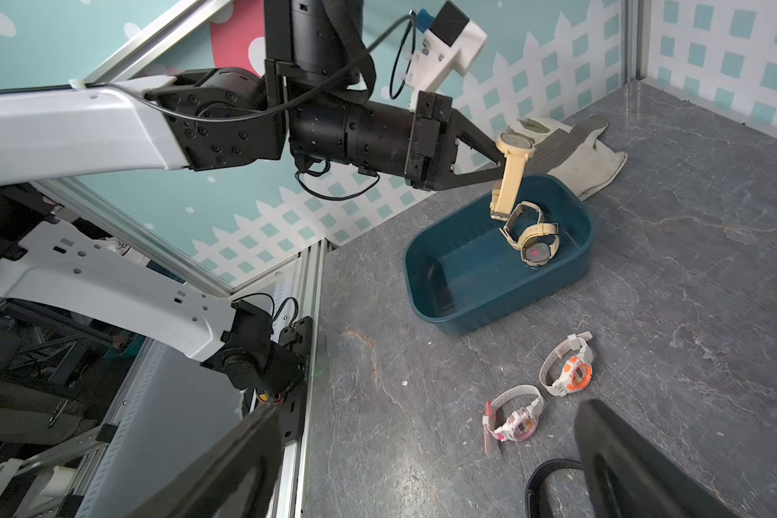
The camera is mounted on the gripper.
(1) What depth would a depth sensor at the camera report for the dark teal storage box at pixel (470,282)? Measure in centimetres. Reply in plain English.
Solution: I'd estimate 45.8 centimetres.
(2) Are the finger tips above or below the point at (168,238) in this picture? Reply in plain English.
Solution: In the picture, the finger tips are below the point at (168,238).
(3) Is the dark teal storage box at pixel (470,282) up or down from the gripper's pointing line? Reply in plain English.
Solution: It's down in the gripper's frame.
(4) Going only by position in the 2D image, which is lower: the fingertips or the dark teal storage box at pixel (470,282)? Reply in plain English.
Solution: In the 2D image, the fingertips appear lower than the dark teal storage box at pixel (470,282).
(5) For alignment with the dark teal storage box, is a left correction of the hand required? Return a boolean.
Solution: false
